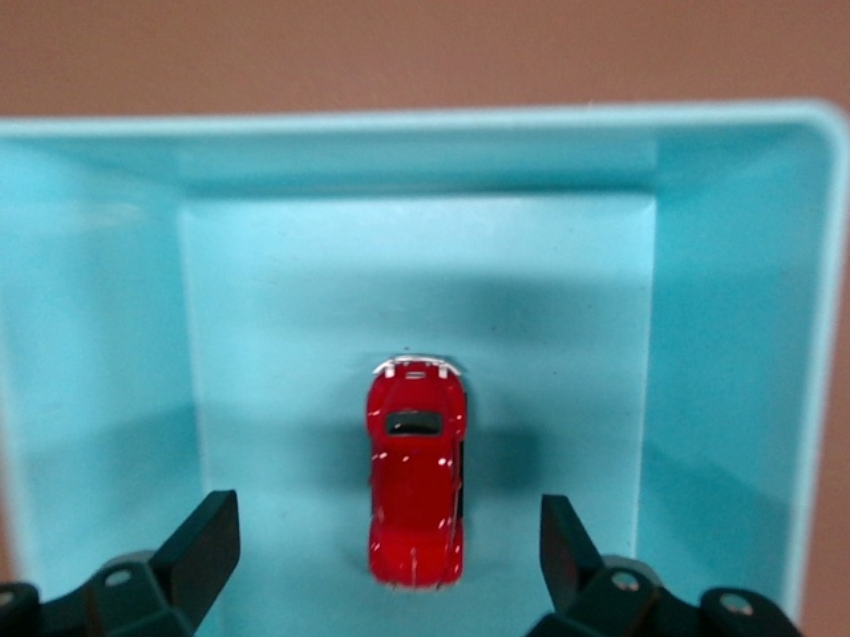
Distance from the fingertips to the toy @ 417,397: 6 centimeters.
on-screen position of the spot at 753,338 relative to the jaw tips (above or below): Above.
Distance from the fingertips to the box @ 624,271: 15 centimeters.
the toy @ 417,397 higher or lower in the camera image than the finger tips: Higher.
